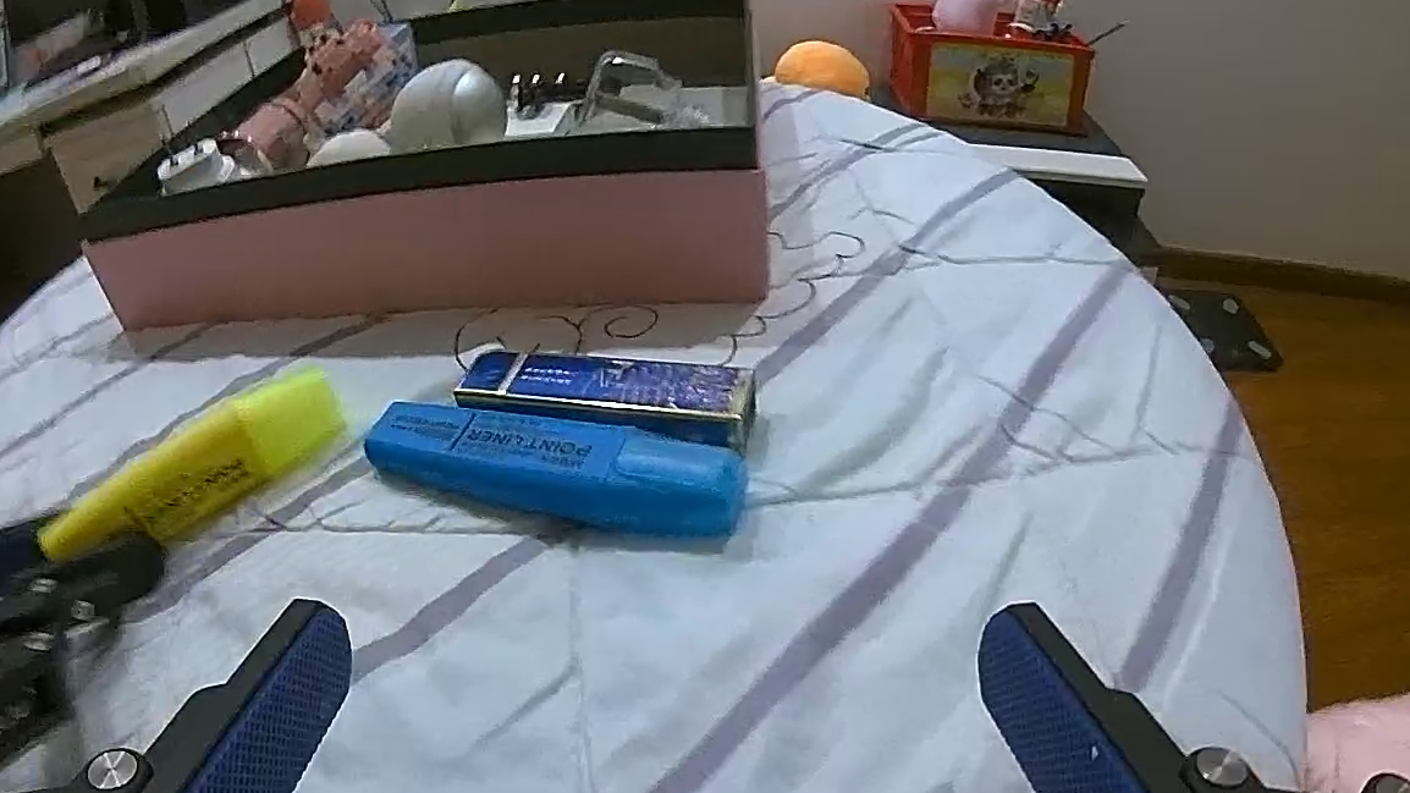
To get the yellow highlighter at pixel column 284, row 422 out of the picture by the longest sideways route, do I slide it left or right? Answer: right
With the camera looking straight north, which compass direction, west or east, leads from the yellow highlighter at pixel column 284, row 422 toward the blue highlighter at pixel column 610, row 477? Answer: east
